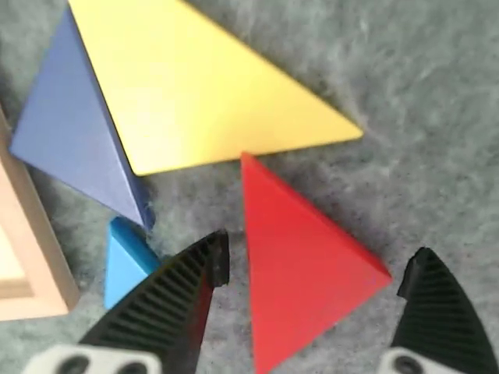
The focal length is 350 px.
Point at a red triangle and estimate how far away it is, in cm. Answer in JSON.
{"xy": [296, 269], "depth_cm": 12.6}
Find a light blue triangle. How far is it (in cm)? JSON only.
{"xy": [125, 261], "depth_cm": 12.8}
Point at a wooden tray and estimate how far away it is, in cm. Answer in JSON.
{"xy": [27, 249], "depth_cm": 12.7}
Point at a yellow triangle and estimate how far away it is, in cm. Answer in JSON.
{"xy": [196, 86], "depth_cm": 10.6}
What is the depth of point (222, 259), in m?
0.12
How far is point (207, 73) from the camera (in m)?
0.10
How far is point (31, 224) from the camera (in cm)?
12.4
